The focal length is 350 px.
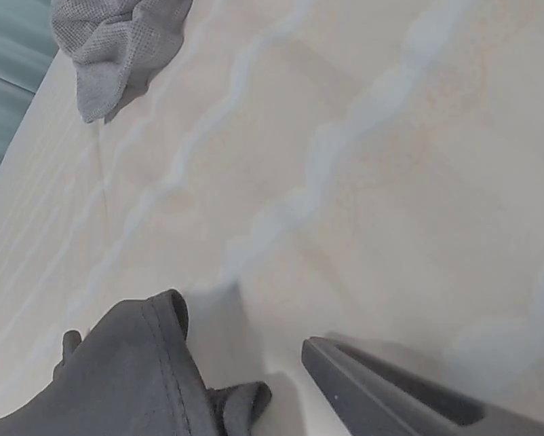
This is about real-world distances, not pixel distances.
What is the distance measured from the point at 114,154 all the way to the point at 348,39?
20.4 cm

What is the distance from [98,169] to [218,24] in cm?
16.2

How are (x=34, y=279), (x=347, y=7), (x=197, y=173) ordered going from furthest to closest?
(x=34, y=279)
(x=197, y=173)
(x=347, y=7)

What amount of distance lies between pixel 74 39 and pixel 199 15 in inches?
4.67

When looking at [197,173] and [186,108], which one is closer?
[197,173]

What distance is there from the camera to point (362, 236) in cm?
11.1

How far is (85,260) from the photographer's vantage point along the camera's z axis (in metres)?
0.238

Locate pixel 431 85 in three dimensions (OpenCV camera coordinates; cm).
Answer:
(5.1, -3.8, 10.7)

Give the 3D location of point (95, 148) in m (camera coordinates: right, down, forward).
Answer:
(-0.164, -0.065, 0.300)

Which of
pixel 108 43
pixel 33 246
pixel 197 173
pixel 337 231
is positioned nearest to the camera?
pixel 337 231

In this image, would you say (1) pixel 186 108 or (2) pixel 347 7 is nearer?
(2) pixel 347 7

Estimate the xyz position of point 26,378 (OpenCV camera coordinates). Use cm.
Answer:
(-20.3, 15.4, 25.0)

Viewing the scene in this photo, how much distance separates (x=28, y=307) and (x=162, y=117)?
259mm

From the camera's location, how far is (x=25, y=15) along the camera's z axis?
104.7cm

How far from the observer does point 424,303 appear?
0.094 metres

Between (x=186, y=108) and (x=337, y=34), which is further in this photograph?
(x=186, y=108)

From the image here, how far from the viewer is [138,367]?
122mm

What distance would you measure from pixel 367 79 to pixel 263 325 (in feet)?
0.301

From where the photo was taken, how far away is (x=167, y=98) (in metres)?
0.224

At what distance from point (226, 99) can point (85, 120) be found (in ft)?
0.621

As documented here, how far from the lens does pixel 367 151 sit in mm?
117

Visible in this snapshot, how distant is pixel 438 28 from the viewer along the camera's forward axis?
10.8 cm

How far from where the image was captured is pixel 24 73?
1215mm
